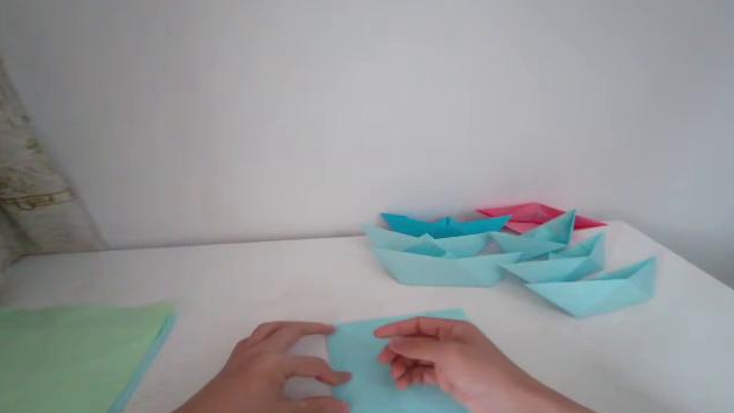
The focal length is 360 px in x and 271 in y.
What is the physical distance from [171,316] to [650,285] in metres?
0.55

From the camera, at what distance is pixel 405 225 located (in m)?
0.55

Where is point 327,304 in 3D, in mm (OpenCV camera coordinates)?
(-45, 148, 420)

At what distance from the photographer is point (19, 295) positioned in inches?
17.82

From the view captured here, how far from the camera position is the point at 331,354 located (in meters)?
0.35

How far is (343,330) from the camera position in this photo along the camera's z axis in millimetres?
379

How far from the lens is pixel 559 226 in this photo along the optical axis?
0.50 metres

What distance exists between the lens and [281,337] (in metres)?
0.32

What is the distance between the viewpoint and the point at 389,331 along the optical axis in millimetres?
336

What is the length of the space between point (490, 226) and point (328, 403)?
36.2 centimetres

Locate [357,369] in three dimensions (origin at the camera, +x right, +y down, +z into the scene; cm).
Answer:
(-0.8, 19.5, 33.4)

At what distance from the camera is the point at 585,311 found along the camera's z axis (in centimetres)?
39.4

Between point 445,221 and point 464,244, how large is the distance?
84 millimetres

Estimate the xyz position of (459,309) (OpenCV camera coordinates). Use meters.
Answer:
(0.104, 0.151, 0.402)

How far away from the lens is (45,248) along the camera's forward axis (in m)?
0.49
